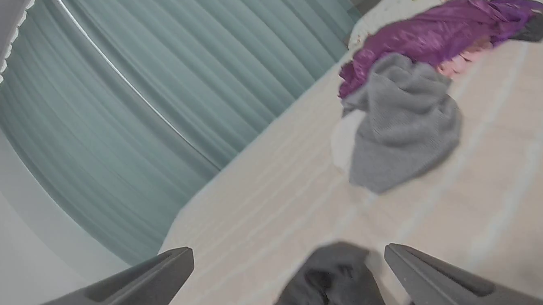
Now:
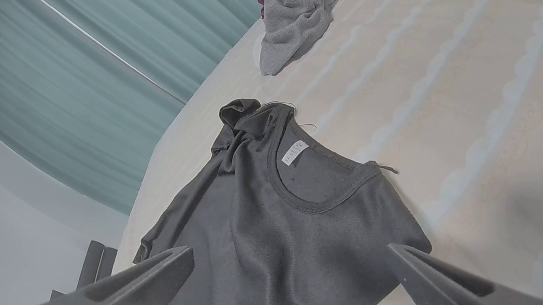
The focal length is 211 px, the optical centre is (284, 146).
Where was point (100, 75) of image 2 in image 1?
[133, 124]
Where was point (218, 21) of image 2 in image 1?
[263, 87]
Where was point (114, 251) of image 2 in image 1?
hidden
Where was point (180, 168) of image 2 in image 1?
[212, 284]
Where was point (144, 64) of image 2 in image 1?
[181, 122]
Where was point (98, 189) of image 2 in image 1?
[111, 237]
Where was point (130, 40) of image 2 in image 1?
[170, 94]
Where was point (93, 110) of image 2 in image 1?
[121, 158]
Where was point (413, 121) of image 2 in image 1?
out of view
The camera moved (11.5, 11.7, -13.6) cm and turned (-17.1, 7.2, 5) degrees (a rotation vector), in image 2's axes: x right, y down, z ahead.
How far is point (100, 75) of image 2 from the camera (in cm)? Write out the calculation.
Match in image 1: (133, 124)
Lens distortion: too large to triangulate
Depth by eye: about 127.6 cm
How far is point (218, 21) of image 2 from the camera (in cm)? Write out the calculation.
Match in image 1: (263, 87)
Lens distortion: too large to triangulate
Depth by eye: about 135.4 cm
